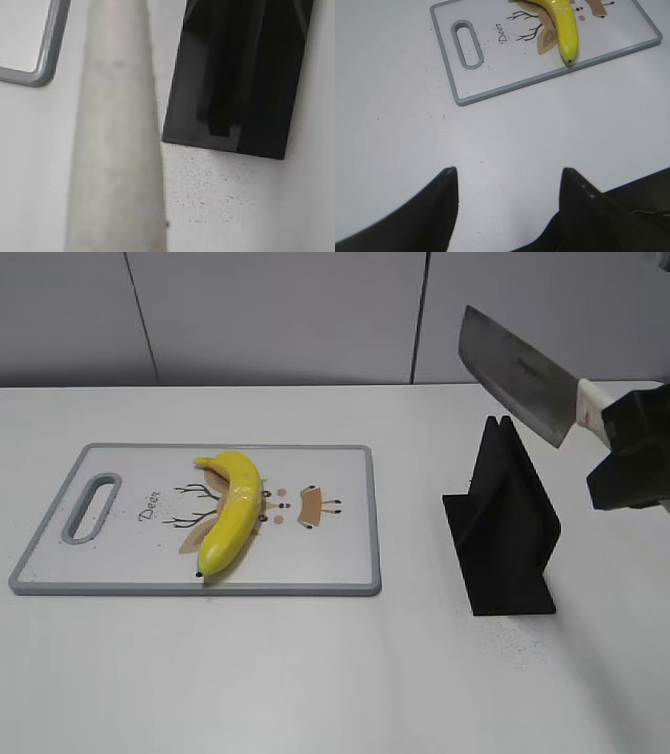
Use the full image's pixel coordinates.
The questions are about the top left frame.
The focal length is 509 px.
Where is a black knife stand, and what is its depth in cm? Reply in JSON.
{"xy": [243, 52], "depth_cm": 21.1}
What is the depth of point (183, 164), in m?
0.334
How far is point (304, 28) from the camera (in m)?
0.307
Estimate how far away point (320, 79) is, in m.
0.319
